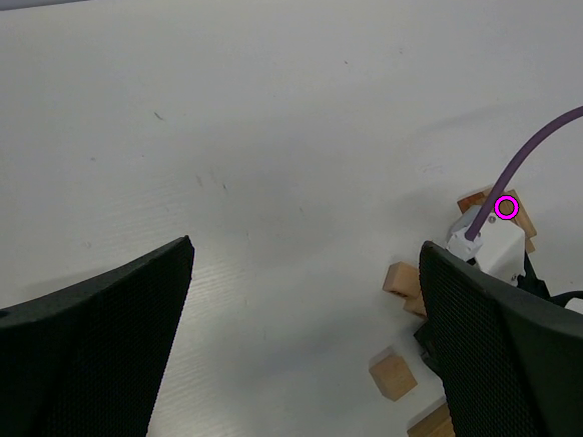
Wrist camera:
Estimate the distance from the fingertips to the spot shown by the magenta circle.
38.0 cm
